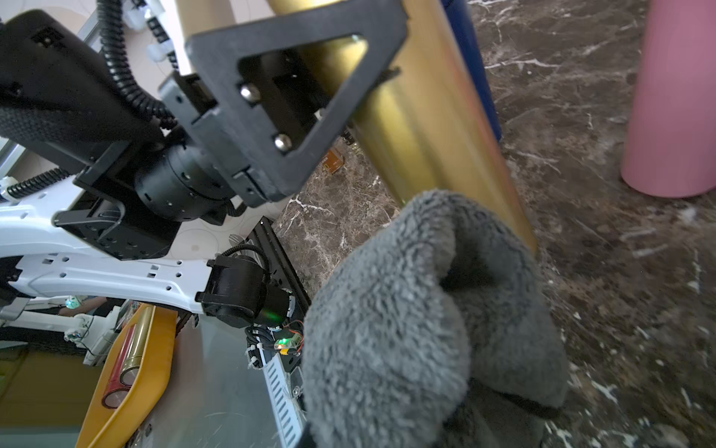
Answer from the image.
Depth reading at point (202, 277)? In centimetres, please. -> Roughly 34.4cm from the viewpoint.
Depth reading at point (581, 347)? In centimetres, please. -> Roughly 21.6cm from the viewpoint.
Depth reading at point (566, 130)? In centimetres, please. -> Roughly 30.6cm from the viewpoint.
Depth reading at point (590, 177)? In centimetres, please. -> Roughly 26.9cm from the viewpoint.
Depth reading at point (612, 394)? In centimetres, please. -> Roughly 19.4cm from the viewpoint.
